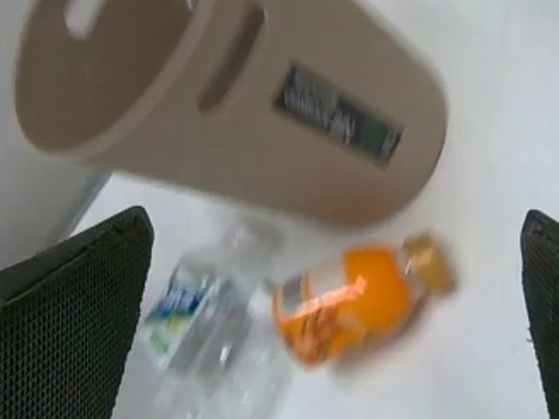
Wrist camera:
Am I, at my fingertips, closer than 40 centimetres to the bottle @ <357, 298>? Yes or no?
=> Yes.
